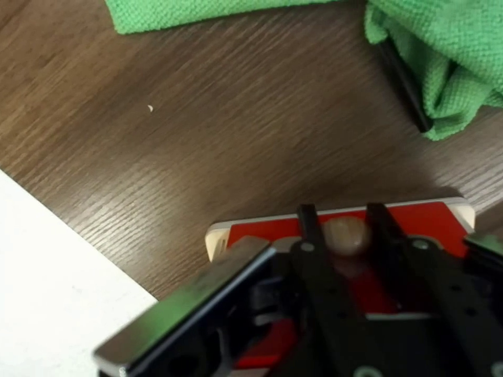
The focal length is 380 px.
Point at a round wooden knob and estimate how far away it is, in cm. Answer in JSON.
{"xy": [347, 233], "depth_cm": 16.0}
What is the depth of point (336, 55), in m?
0.18
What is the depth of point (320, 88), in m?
0.18
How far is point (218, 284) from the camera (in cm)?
10.7
